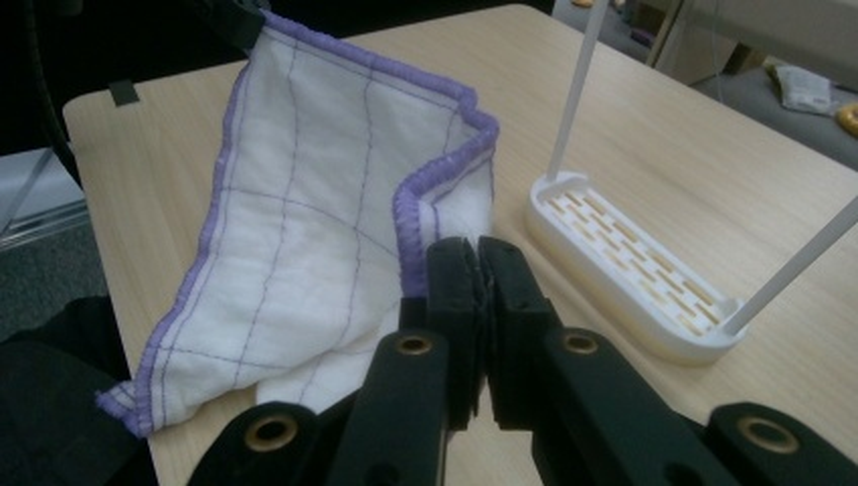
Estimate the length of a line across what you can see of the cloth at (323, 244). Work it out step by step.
Real size ≈ 17.4 cm
Opposite edges: (257, 397), (402, 65)
Size in the image = √((402 - 257)² + (397 - 65)²) = 362 px
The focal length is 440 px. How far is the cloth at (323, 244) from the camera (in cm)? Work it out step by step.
Distance = focal length · real size / size in the image = 440 · 17.4 / 362 = 21.1 cm
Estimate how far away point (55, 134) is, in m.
0.36
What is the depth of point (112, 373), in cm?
32.3
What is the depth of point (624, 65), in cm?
53.7
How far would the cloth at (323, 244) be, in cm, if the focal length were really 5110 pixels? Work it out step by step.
Distance = focal length · real size / size in the image = 5110 · 17.4 / 362 = 245.6 cm
